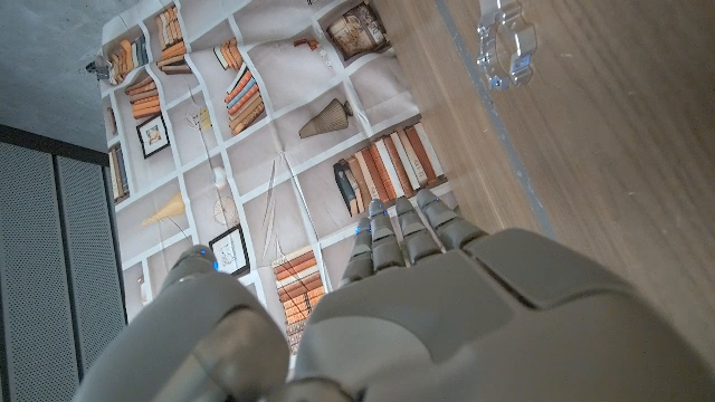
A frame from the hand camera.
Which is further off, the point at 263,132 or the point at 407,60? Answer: The point at 263,132
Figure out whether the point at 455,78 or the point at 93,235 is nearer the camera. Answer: The point at 455,78
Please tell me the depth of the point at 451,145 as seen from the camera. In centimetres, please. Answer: 40.7 centimeters
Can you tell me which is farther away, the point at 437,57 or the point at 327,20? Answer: The point at 327,20
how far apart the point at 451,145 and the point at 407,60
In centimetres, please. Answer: 20.3 centimeters
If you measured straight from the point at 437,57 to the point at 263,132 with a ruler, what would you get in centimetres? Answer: 44.1 centimeters
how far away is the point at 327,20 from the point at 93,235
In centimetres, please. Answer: 142.9 centimeters
